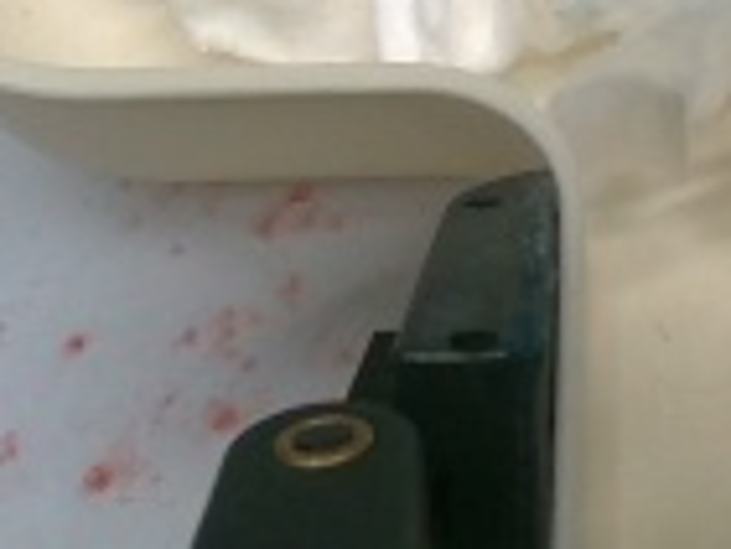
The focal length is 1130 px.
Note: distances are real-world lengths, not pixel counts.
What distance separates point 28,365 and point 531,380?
0.088 metres

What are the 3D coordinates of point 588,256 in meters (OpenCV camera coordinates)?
(0.021, -0.002, 0.105)

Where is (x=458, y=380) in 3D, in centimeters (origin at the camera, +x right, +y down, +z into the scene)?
(0.6, 0.7, 7.5)

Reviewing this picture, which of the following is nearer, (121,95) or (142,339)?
(121,95)

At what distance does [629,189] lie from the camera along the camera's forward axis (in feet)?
0.354

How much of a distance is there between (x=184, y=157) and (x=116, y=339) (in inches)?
1.36

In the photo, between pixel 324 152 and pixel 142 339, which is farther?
pixel 142 339

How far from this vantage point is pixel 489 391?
0.245 feet

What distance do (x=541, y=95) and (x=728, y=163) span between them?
0.073 ft

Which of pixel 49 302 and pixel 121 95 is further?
pixel 49 302

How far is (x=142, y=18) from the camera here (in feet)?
0.460

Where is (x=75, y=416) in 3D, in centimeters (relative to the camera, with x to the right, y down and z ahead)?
(-3.3, 1.7, 14.3)

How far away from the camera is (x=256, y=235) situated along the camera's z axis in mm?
145

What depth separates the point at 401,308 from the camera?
13.7cm

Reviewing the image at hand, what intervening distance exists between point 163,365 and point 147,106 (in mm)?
42

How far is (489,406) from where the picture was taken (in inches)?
2.94

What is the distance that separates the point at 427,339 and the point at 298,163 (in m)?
0.045

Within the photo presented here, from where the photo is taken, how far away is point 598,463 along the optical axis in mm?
96

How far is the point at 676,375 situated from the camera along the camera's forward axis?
0.324ft

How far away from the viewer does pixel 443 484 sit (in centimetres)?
7.6

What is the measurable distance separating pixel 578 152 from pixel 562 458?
35mm
